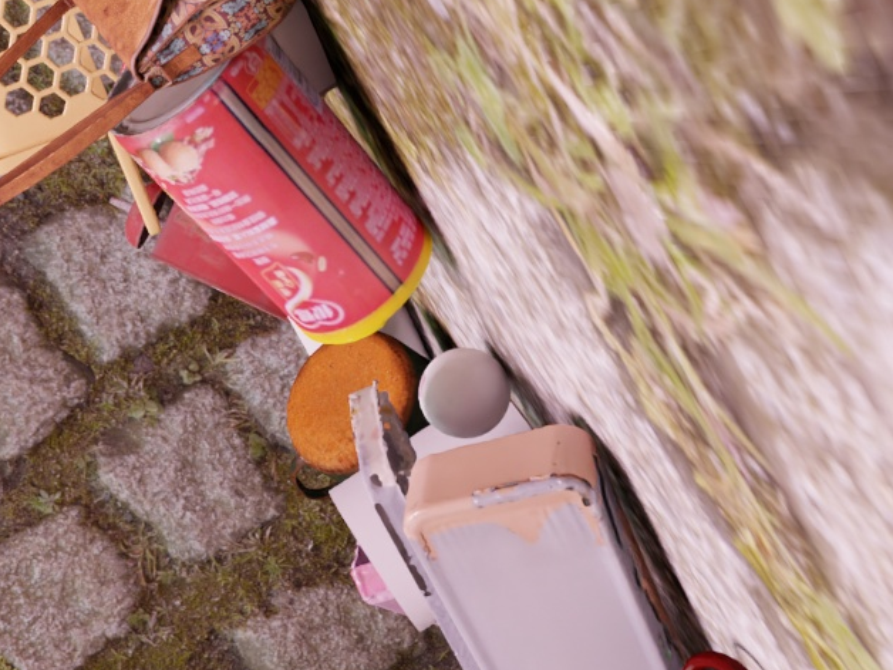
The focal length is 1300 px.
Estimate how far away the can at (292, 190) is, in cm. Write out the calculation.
Edge pixels: (161, 89), (382, 325)
True size ≈ 12.3 cm
Size in the image = √((382 - 161)² + (325 - 89)²) = 323 px
Distance = focal length · true size / size in the image = 1300 · 12.3 / 323 = 49.5 cm
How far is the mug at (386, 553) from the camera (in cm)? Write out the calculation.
Edge pixels: (512, 403), (408, 618)
True size ≈ 12.0 cm
Size in the image = √((512 - 408)² + (618 - 403)²) = 239 px
Distance = focal length · true size / size in the image = 1300 · 12.0 / 239 = 65.3 cm
